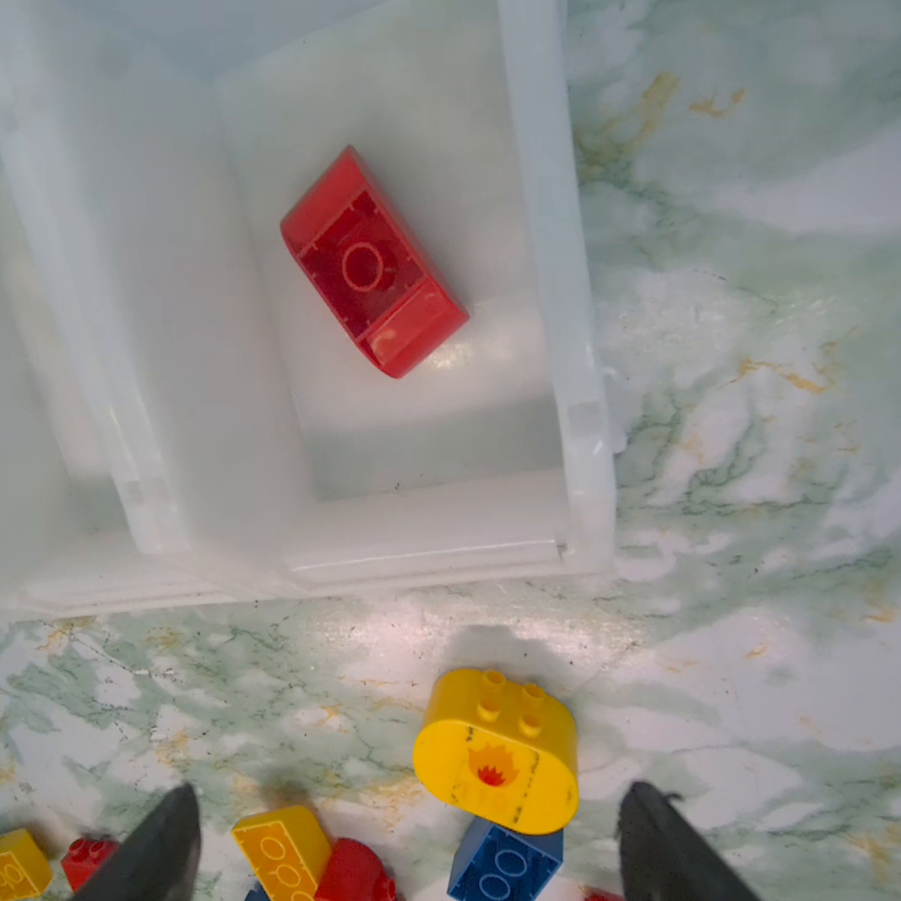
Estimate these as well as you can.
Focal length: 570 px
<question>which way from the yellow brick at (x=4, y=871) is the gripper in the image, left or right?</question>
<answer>right</answer>
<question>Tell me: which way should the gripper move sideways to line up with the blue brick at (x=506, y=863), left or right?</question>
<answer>right</answer>
